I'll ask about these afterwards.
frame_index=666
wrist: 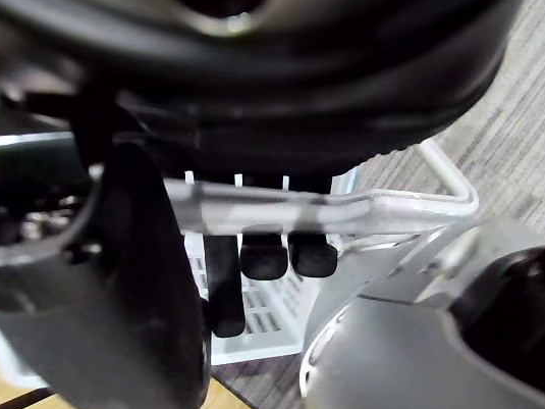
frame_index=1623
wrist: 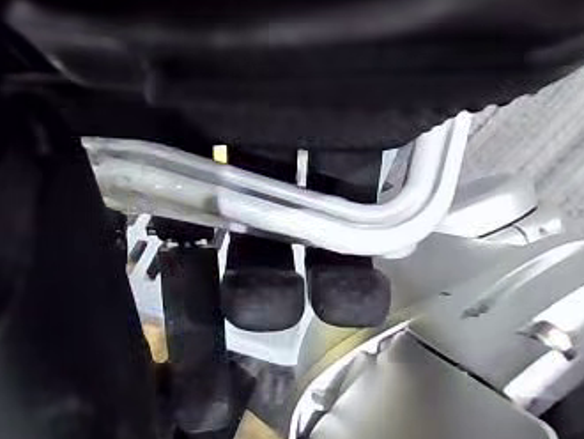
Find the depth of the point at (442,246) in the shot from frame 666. 131 millimetres
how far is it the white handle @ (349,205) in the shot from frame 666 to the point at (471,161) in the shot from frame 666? 653 millimetres
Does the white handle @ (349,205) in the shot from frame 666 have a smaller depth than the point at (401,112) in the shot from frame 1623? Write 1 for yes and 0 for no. 0
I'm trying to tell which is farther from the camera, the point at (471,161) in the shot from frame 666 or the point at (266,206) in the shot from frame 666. The point at (471,161) in the shot from frame 666
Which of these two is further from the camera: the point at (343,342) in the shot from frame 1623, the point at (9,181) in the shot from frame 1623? The point at (343,342) in the shot from frame 1623
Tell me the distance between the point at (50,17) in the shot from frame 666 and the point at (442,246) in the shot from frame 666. 142 millimetres
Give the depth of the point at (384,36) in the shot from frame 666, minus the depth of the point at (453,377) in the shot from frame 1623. -114 millimetres
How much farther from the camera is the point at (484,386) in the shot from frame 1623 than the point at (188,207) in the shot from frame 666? 69 millimetres
